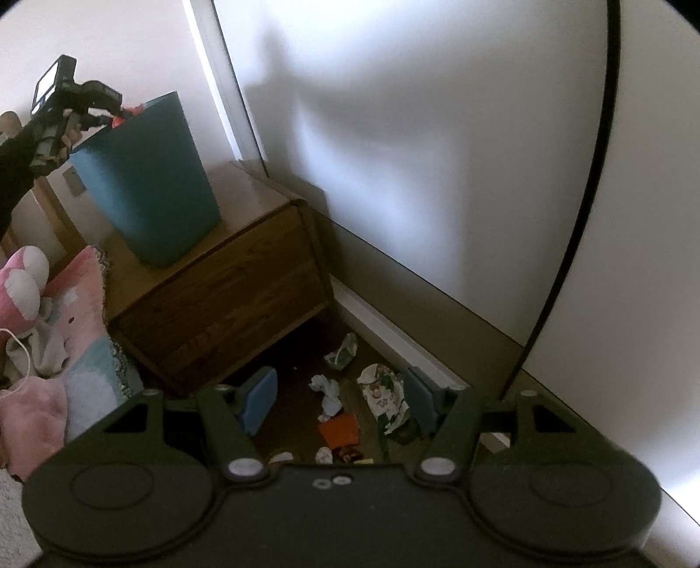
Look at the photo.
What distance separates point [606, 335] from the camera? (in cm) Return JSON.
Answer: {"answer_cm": 27.8}
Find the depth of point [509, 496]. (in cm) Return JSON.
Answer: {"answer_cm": 4.5}
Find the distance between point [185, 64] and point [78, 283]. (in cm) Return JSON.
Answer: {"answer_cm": 62.0}
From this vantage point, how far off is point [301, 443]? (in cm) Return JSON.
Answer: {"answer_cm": 77.7}
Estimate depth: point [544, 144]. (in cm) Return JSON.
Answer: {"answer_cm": 25.2}
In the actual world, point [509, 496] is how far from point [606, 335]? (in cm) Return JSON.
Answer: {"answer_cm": 35.8}
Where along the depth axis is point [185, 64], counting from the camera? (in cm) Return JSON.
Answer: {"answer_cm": 60.6}
